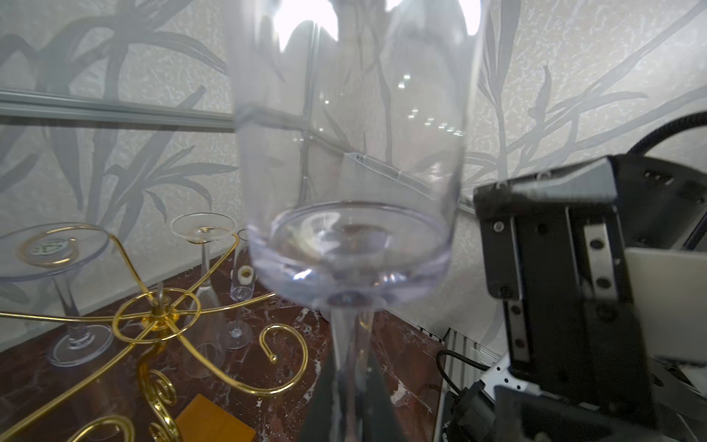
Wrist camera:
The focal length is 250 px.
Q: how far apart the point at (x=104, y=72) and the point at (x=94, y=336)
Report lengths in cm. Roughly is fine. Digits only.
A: 44
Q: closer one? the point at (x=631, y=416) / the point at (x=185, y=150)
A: point at (x=631, y=416)
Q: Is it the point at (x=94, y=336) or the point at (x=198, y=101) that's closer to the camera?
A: point at (x=94, y=336)
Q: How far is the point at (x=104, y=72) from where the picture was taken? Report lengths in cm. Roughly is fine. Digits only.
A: 44
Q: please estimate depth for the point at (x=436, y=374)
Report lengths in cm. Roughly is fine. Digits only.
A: 62
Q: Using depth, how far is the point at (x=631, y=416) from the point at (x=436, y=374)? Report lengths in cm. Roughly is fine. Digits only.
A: 57
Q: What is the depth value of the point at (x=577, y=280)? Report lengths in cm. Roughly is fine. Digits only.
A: 14
